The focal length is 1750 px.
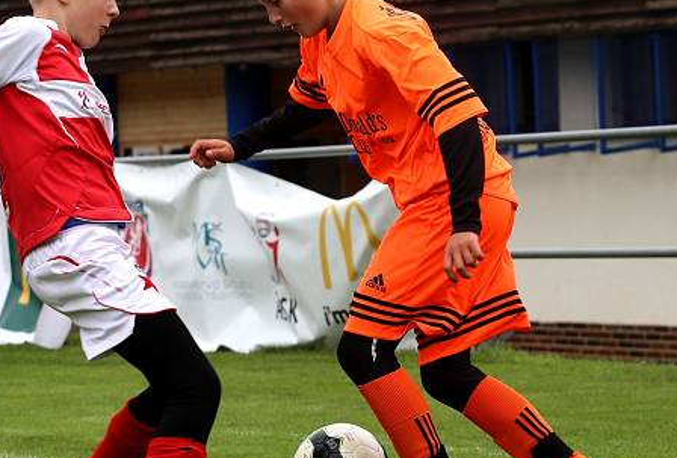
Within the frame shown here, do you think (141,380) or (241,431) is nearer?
(241,431)

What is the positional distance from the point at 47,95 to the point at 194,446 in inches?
44.4

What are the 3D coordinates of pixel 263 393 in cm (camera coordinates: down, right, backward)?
(102, -47, -1088)

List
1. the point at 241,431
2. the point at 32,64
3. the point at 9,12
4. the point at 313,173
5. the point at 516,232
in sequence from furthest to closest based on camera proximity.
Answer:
1. the point at 9,12
2. the point at 516,232
3. the point at 313,173
4. the point at 241,431
5. the point at 32,64

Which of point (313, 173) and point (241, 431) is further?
point (313, 173)

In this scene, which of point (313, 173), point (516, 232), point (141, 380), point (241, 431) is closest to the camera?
point (241, 431)

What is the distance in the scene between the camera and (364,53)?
5506 millimetres

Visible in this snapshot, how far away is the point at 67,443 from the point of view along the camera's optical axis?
8719 mm

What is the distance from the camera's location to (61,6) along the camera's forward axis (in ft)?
17.4

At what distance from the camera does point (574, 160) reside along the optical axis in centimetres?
1938

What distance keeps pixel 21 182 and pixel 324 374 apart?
694cm

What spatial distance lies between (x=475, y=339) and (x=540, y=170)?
14375 mm

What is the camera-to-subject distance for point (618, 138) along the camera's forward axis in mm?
11738

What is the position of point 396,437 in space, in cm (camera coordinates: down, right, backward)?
(67, 19, -560)

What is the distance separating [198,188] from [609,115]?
23.1 ft

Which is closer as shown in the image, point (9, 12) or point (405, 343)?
point (405, 343)

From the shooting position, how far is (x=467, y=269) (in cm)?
517

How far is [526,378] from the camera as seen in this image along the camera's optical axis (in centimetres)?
1116

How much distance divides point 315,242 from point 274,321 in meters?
0.76

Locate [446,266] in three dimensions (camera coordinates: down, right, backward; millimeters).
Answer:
(111, 317, -5159)

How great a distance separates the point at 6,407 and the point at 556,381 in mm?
3397

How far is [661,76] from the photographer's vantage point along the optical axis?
19.4 metres

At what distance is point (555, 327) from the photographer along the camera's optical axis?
19.2m
